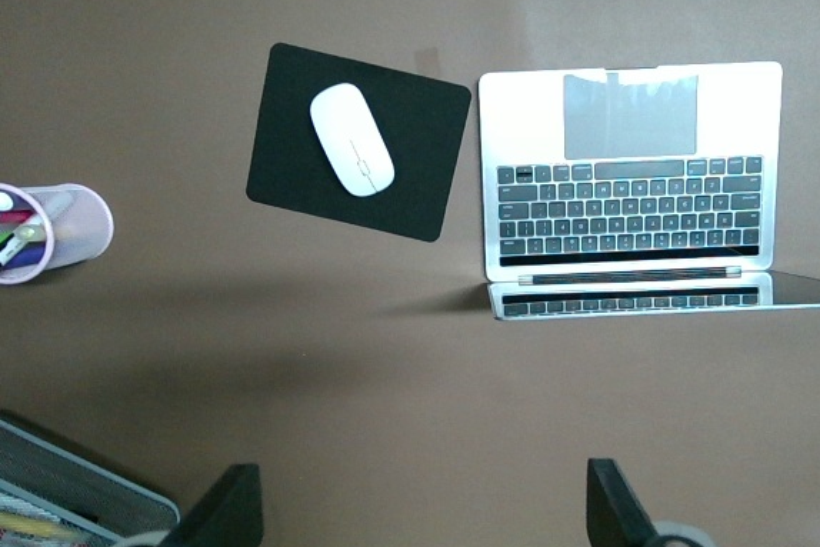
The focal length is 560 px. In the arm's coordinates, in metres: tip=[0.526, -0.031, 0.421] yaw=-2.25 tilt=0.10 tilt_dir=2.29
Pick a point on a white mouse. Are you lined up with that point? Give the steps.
White mouse: pixel (350, 137)
Going straight down, the gripper lands at: (458, 250)
Error right in the image ≈ -0.103 m
Error up in the image ≈ 0.117 m
Image right, in the arm's axes = (cos(yaw), sin(yaw)) = (cos(-2.25), sin(-2.25)) = (-0.628, -0.778)
Image up, in the arm's axes = (-sin(yaw), cos(yaw)) = (0.778, -0.628)
Move = error right × image right + error up × image up = -0.103 × (-0.628, -0.778) + 0.117 × (0.778, -0.628) = (0.156, 0.007) m
Target = tip + move = (0.526, -0.031) + (0.156, 0.007) = (0.682, -0.024) m
Length of the move = √(0.156² + 0.007²) = 0.156 m
Lined up (within 0.02 m)? 0.156 ≥ 0.02, so no
